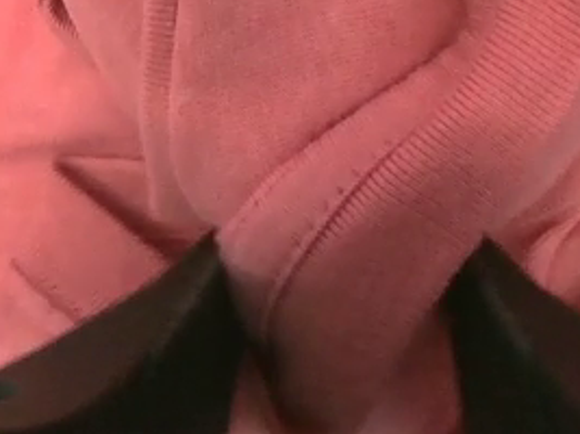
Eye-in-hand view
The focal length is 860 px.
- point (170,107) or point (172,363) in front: Point (172,363).
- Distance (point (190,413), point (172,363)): 10 mm.
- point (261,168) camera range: 113 mm.
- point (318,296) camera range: 115 mm.
